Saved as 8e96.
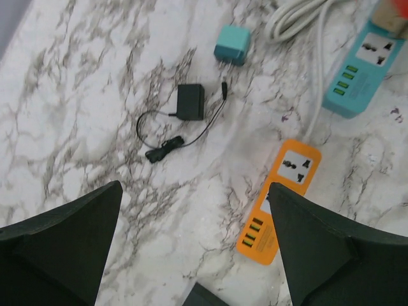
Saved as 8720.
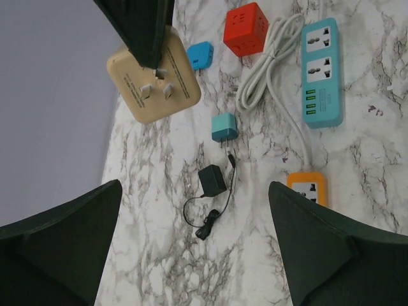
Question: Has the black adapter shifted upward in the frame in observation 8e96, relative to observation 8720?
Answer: Yes

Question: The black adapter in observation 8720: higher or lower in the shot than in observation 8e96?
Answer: Lower

